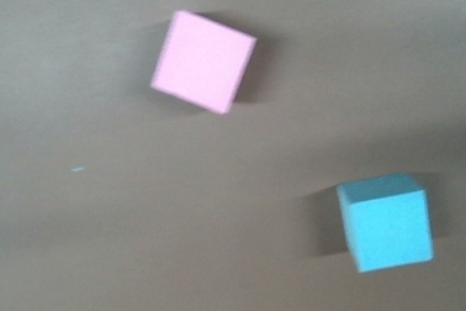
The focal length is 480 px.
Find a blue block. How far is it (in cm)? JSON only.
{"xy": [385, 209], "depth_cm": 37.9}
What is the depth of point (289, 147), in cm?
43.2
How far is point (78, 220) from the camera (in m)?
0.467
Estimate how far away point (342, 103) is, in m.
0.418
